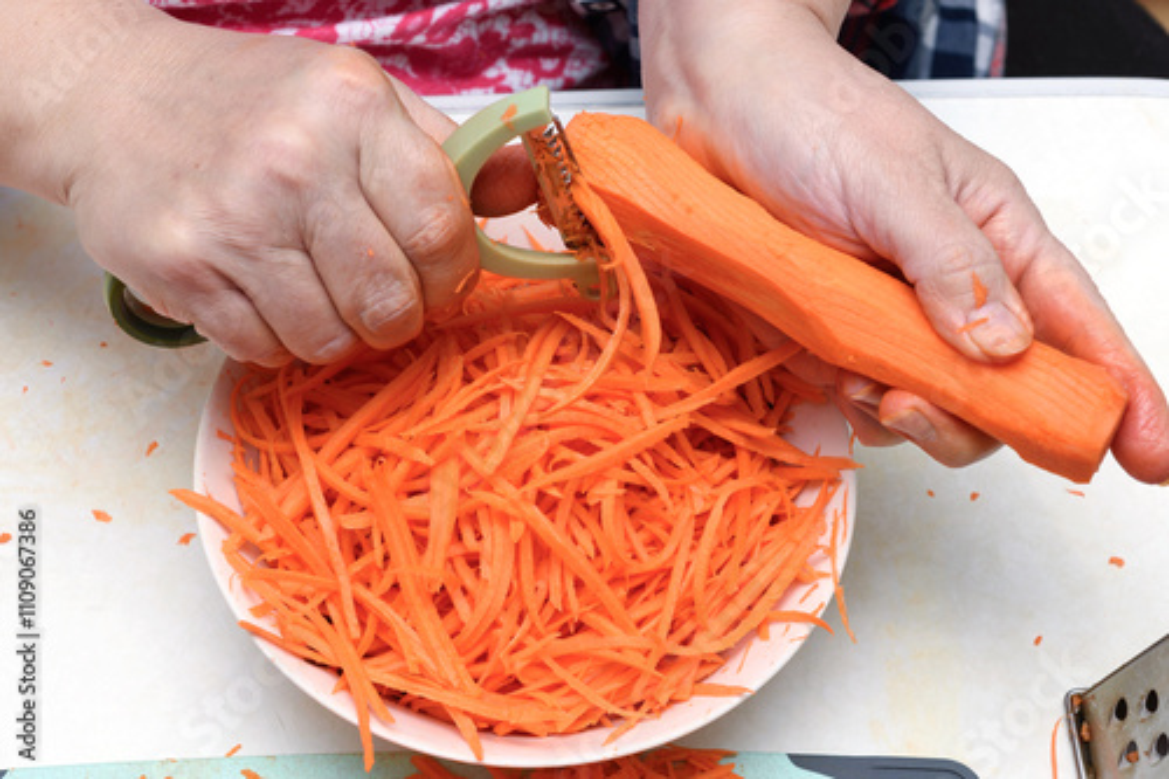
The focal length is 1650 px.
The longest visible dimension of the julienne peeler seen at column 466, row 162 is 13.4 centimetres.
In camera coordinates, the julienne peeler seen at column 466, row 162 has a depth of 45.1 centimetres.
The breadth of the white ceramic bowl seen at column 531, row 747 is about 16.0 centimetres.
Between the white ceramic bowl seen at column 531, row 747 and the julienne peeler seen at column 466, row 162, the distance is 16.1 centimetres.
